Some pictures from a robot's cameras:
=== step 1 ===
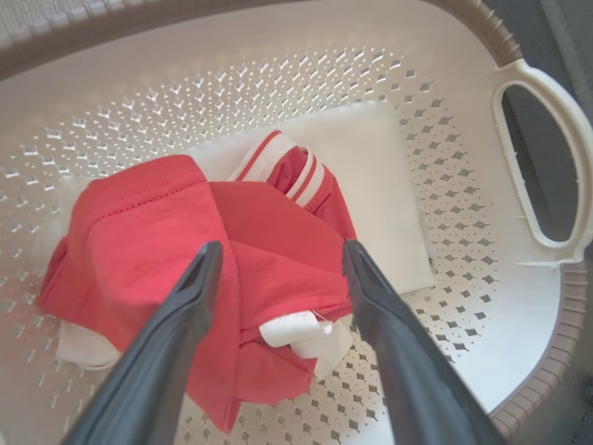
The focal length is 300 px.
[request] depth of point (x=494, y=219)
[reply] 18.6 centimetres
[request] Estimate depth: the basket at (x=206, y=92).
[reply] 15.9 centimetres
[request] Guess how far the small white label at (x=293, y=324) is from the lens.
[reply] 14.0 centimetres
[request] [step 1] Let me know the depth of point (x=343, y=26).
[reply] 15.2 centimetres
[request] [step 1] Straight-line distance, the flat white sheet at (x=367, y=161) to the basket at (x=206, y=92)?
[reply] 13.1 centimetres
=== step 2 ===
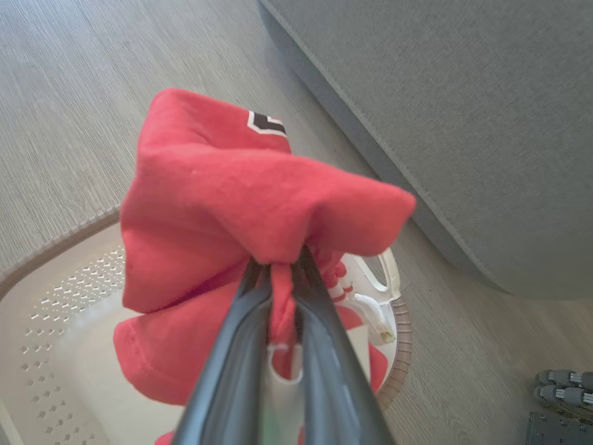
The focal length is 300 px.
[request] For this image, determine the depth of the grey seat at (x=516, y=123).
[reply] 22.5 centimetres
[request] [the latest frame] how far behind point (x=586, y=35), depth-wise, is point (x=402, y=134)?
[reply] 12.4 centimetres
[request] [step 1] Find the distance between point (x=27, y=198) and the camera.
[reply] 15.3 centimetres
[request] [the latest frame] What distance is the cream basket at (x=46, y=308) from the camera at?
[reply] 23.1 centimetres
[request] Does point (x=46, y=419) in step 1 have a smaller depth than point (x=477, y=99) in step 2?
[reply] yep
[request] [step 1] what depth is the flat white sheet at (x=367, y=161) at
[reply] 23.6 centimetres
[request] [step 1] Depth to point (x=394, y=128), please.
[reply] 21.7 centimetres
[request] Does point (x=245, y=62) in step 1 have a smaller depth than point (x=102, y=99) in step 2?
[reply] yep
